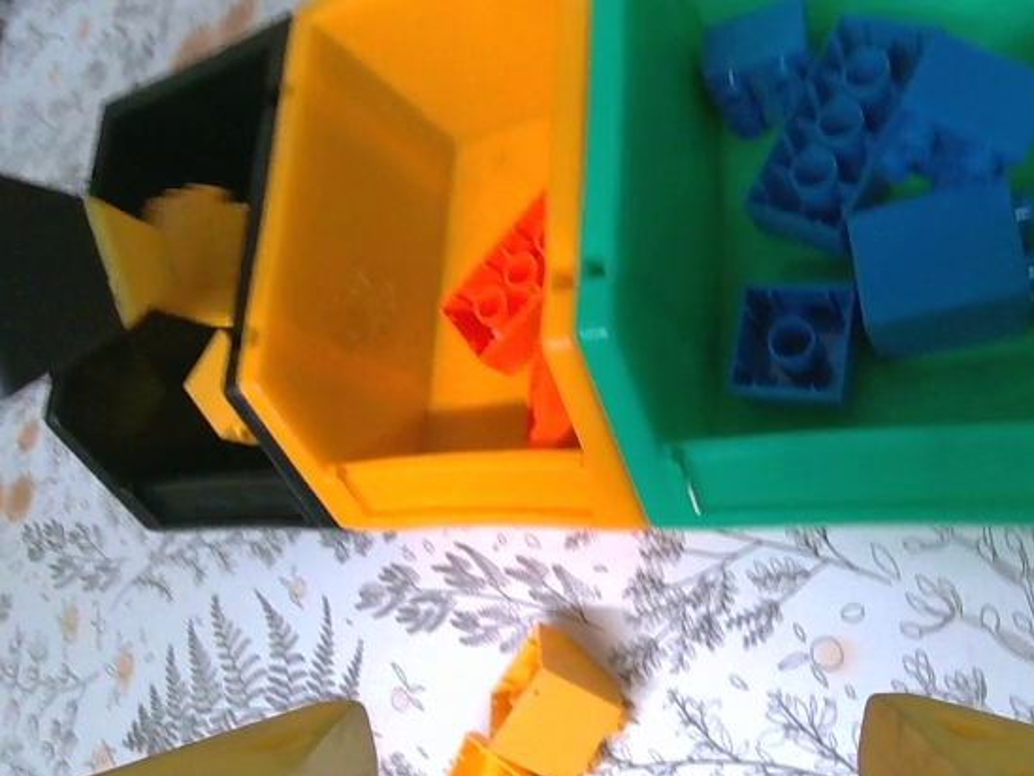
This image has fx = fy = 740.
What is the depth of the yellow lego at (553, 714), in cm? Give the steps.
True size ≈ 3.8 cm
Edges: (520, 765), (591, 659)
Apparent size = √((591 - 520)² + (765 - 659)²) = 128 px
Depth = focal length × true size / apparent size = 740 × 3.8 / 128 = 22.0 cm
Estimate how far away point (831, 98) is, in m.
0.218
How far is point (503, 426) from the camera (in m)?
0.273
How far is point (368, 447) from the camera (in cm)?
26.2
